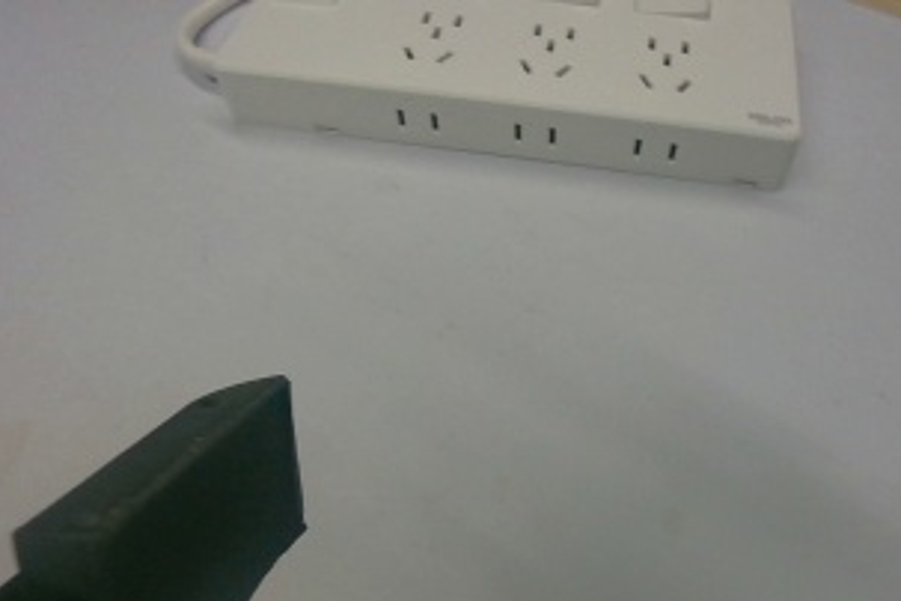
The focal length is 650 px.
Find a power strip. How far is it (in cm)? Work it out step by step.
Location: (515, 75)
Edges: (224, 95), (798, 95)
Span in the image = 798 - 224 = 574 px
Real span ~ 21.2 cm
Depth = focal length * real span / span in the image = 650 * 21.2 / 574 = 24.0 cm
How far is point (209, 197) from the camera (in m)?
0.233
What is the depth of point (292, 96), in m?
0.237
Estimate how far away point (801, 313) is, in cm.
21.1
